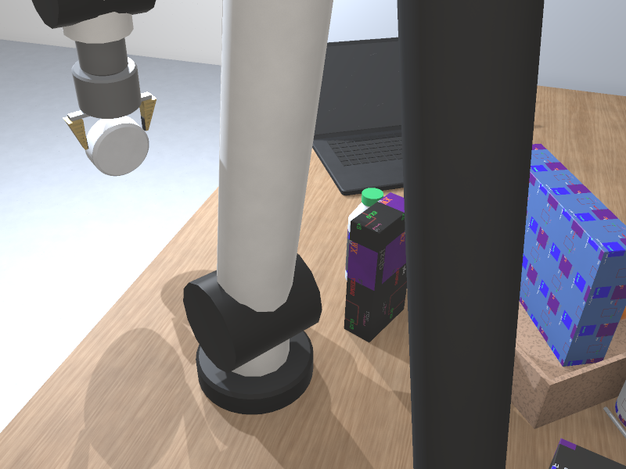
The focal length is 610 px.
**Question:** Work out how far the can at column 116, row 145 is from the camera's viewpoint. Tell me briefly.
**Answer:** Looks like 33.4 inches.

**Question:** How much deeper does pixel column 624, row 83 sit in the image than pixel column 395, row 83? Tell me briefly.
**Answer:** 7.9 inches farther.

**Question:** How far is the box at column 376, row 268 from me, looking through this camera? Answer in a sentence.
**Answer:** The box at column 376, row 268 sits about 29.0 inches away.

